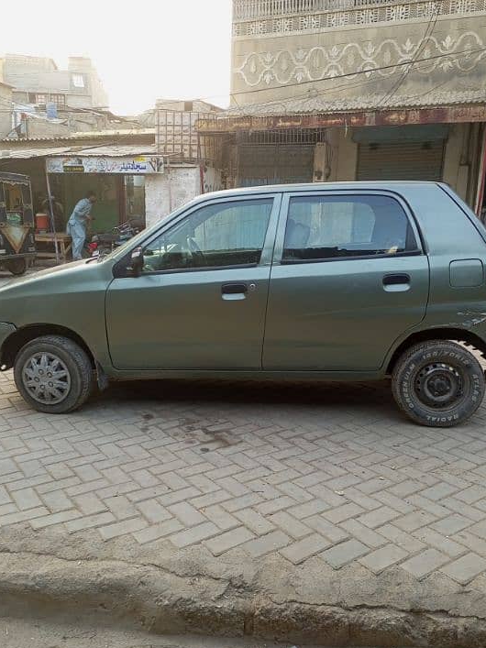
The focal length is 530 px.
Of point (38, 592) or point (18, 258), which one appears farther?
point (18, 258)

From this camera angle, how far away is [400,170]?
13.1 meters

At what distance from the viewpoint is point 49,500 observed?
2953 millimetres

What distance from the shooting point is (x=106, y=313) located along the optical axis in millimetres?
3971

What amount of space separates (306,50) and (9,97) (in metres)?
16.0

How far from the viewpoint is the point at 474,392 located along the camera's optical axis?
12.8ft

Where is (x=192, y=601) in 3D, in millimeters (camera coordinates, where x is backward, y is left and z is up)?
(-2220, 210, -1144)

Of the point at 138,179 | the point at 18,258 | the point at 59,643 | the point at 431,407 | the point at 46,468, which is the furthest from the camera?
the point at 138,179

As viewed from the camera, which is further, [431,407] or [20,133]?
[20,133]

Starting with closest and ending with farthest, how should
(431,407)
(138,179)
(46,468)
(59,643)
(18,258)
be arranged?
(59,643) < (46,468) < (431,407) < (18,258) < (138,179)

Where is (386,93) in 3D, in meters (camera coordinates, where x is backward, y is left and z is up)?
(-12.84, -3.51, 5.64)

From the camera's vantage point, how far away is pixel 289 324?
3.86 meters

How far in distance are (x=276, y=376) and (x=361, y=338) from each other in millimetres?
690

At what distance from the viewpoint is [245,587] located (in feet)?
7.46

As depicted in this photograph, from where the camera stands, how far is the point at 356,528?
2.69 meters

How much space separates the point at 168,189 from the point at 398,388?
10.7 meters

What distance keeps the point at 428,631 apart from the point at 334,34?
13971mm

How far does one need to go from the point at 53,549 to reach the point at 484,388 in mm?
3083

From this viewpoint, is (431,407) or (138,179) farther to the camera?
(138,179)

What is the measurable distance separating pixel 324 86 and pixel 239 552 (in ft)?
43.3

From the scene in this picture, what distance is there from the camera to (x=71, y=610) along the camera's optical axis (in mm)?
2298

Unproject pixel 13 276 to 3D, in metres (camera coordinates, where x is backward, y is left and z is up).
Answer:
(-12.96, 5.64, 1.17)

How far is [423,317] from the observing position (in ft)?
12.4
